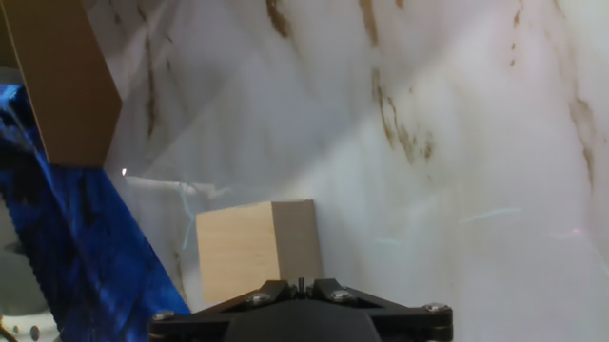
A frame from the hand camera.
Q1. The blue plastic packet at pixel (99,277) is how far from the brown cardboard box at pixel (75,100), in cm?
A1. Around 15.4 cm

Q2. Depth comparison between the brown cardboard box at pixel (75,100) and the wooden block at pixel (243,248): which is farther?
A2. The brown cardboard box

